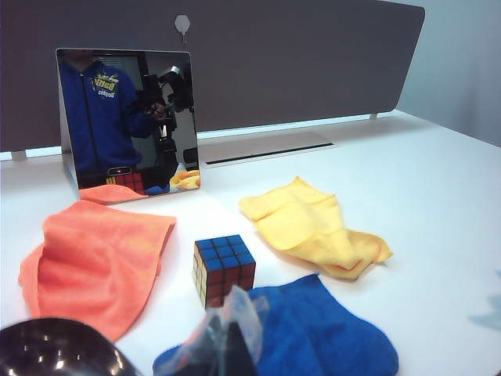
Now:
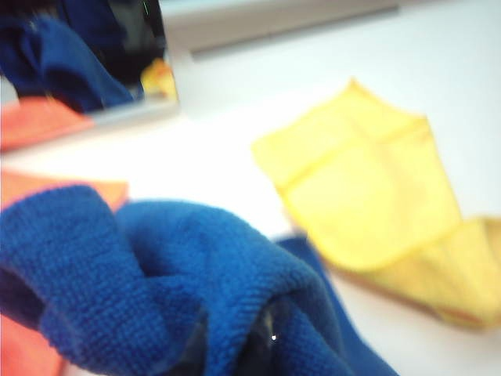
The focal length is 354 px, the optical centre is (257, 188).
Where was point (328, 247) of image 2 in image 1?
[276, 243]
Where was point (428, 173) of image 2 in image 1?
[333, 220]
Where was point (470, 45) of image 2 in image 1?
[376, 165]
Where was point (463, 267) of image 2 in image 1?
[335, 244]
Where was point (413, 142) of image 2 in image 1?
[328, 207]
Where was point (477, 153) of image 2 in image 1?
[366, 215]
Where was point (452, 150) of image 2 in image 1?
[351, 213]
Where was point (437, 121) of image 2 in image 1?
[346, 200]
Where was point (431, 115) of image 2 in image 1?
[343, 198]
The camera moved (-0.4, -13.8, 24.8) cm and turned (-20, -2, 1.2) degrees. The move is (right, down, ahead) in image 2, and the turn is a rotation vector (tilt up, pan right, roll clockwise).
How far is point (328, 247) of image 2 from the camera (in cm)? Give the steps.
Match in image 1: (276, 243)
Lens distortion: small
With the camera's turn undone = (276, 243) rotated by (20, 2, -1.2) degrees = (289, 118)
Parallax in y = 118 - 247 = -129 px
Pixels from centre = 118 - 188 = -70 px
Depth = (focal length * move down - pixels from centre * move ahead) / parallax = (354 * (-13.8) - (-70) * 24.8) / (-129) = (-4885.2 - (-1736)) / (-129) = -3149.2 / (-129) = 24.4 cm
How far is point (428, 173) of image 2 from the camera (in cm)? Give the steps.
Match in image 1: (333, 220)
Lens distortion: small
With the camera's turn undone = (333, 220) rotated by (20, 2, -1.2) degrees = (348, 92)
Parallax in y = 92 - 173 = -81 px
Pixels from centre = 92 - 188 = -96 px
Depth = (focal length * move down - pixels from centre * move ahead) / parallax = (354 * (-13.8) - (-96) * 24.8) / (-81) = (-4885.2 - (-2380.8)) / (-81) = -2504.4 / (-81) = 30.9 cm
